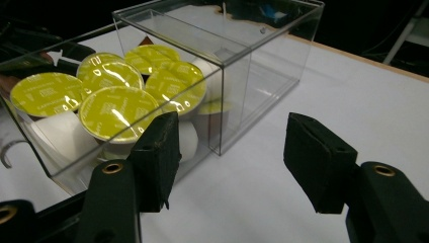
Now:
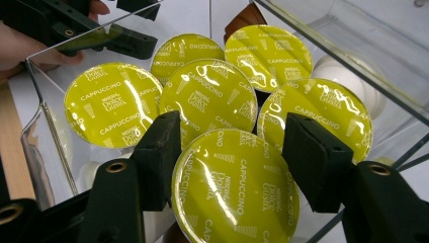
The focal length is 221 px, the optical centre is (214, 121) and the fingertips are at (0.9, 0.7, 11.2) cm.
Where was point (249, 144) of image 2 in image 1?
[132, 91]
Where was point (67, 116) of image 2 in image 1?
[13, 101]
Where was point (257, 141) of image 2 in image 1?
[138, 90]
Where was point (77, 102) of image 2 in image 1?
[20, 93]
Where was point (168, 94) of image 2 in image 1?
[86, 83]
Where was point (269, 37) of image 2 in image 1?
[153, 50]
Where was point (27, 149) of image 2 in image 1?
out of view
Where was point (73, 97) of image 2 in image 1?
[17, 91]
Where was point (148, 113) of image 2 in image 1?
[73, 97]
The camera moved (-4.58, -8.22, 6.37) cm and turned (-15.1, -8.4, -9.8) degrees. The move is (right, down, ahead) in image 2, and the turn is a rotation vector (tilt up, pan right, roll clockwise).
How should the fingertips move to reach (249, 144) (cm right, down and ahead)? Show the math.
Match in image 1: (132, 91)
Lens distortion: small
Without the rotation = (132, 91) rotated by (15.1, 8.4, 9.8) degrees = (174, 19)
Shift in y = 19 - 144 = -125 px
Pixels from centre = 19 - 121 = -102 px
Depth = (focal length × move down - pixels from centre × move ahead) / shift = (221 × (-8.22) - (-102) × 6.37) / (-125) = (-1816.62 - (-649.74)) / (-125) = -1166.88 / (-125) = 9.3 cm
Right of the camera = (x - centre x) × depth / focal length = (249 - 214) × 9.3 / 221 = 1.5 cm
Down from the camera = (y - centre y) × depth / focal length = (144 - 121) × 9.3 / 221 = 1.0 cm
Offset = (right, down, depth) - fingertips = (1.5, 1.0, 9.3) - (0.9, 0.7, 11.2) = (0.6, 0.3, -1.9) cm
Between the fingers? yes
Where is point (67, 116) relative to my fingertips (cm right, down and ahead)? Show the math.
Match in image 1: (13, 101)
Lens distortion: small
Without the rotation = (13, 101) rotated by (15.1, 8.4, 9.8) degrees = (64, 14)
Shift in y = 14 - 116 = -102 px
Pixels from centre = 14 - 121 = -107 px
Depth = (focal length × move down - pixels from centre × move ahead) / shift = (221 × (-8.22) - (-107) × 6.37) / (-102) = (-1816.62 - (-681.59)) / (-102) = -1135.03 / (-102) = 11.1 cm
Right of the camera = (x - centre x) × depth / focal length = (67 - 214) × 11.1 / 221 = -7.4 cm
Down from the camera = (y - centre y) × depth / focal length = (116 - 121) × 11.1 / 221 = -0.3 cm
Offset = (right, down, depth) - fingertips = (-7.4, -0.3, 11.1) - (0.9, 0.7, 11.2) = (-8.3, -1.0, -0.1) cm
Between the fingers? no
